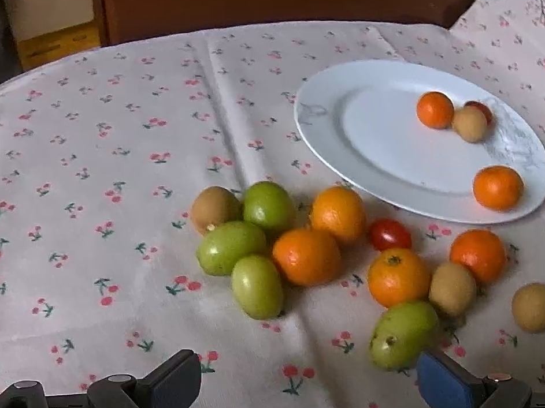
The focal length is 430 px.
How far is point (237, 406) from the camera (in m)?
0.178
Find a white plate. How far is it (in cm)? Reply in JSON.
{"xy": [356, 109], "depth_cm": 32.5}
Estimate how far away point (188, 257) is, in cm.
22.7
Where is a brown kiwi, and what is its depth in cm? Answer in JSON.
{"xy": [215, 206], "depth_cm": 22.2}
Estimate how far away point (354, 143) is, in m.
0.296
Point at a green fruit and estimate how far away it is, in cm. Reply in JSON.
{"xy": [256, 281], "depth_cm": 19.7}
